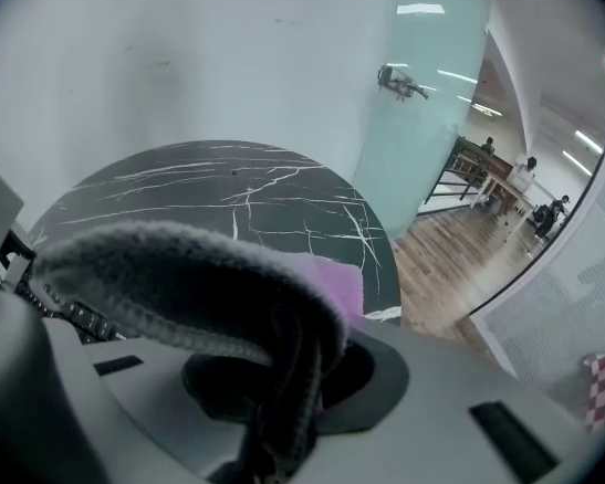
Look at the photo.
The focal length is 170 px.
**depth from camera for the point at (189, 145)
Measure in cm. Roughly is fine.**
43 centimeters

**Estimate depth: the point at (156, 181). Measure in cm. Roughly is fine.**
27 centimeters

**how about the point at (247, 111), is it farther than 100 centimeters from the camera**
no

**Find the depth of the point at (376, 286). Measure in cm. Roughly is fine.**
18 centimeters

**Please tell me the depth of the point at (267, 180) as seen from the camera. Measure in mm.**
315 millimeters

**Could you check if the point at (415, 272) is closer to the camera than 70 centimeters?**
no

